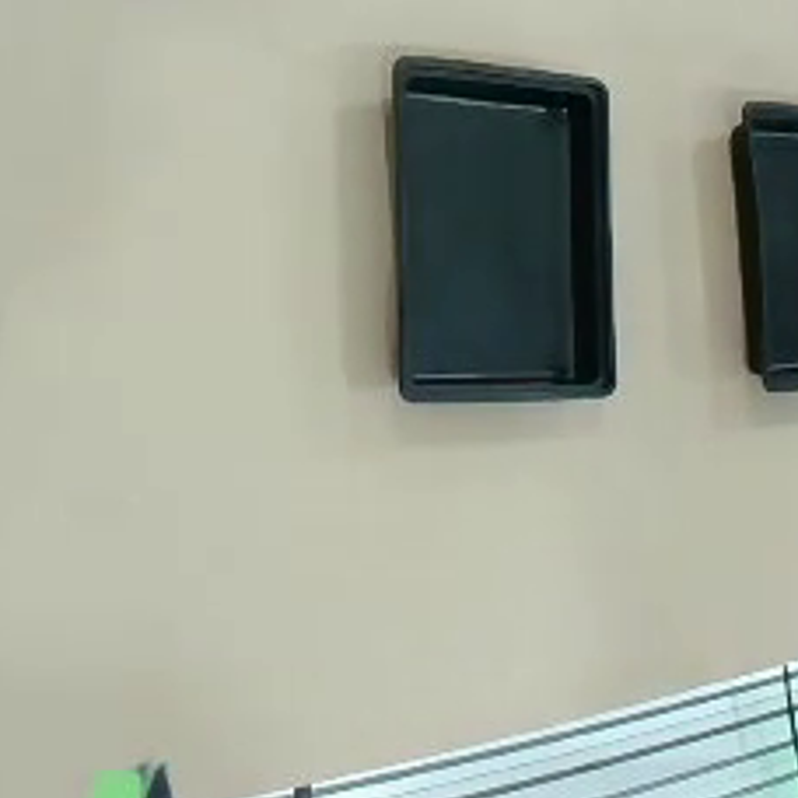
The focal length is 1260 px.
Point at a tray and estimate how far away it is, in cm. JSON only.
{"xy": [495, 148], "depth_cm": 72.7}
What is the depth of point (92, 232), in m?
0.609
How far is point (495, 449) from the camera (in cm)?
72.8
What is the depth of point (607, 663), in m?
0.769
